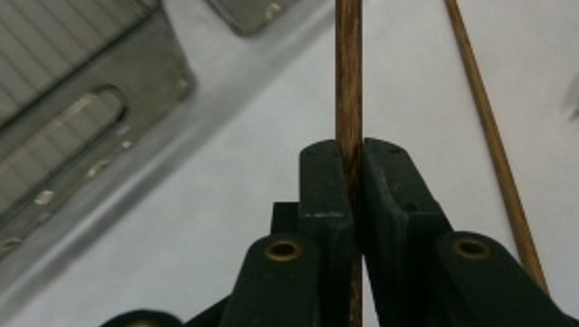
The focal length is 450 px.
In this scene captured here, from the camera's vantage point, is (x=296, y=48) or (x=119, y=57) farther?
(x=296, y=48)

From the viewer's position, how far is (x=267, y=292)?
0.203ft

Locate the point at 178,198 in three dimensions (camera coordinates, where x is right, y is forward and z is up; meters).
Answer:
(-0.052, 0.215, -0.016)

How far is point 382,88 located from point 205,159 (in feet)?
0.311

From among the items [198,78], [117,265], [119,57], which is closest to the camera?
[119,57]

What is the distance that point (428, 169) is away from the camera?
0.715 ft

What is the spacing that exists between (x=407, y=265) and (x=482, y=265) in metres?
0.013

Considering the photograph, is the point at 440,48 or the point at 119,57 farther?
the point at 440,48

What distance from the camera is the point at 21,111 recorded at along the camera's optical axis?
0.144m

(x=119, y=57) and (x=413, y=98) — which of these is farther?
(x=413, y=98)

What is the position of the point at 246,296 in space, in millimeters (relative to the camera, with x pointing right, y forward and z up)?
(-6, 61, -18)

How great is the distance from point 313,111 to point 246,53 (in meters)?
0.046

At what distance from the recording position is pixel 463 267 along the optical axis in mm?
65

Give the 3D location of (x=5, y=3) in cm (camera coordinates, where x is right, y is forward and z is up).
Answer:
(-14.5, 23.4, 8.2)

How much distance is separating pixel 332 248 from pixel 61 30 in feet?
0.702

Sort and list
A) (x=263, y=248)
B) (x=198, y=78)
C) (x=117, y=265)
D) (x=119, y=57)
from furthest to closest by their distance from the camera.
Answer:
(x=198, y=78) > (x=117, y=265) > (x=119, y=57) > (x=263, y=248)

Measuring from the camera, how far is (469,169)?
0.715 feet

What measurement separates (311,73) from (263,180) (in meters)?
0.060

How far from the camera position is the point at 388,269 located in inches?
3.04

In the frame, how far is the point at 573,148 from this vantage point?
0.722ft

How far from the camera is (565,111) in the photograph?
224 millimetres

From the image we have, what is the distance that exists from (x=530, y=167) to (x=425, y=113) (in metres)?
0.058

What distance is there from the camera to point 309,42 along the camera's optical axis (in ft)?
0.763
